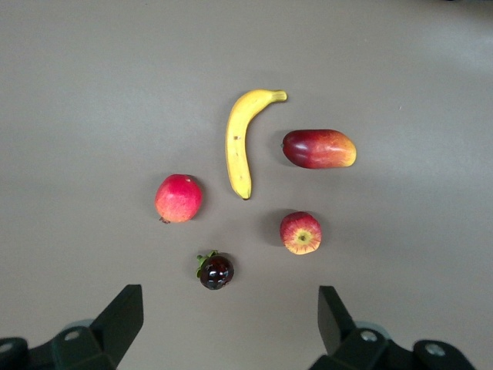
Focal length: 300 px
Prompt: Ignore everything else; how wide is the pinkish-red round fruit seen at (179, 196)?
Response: 0.074 m.

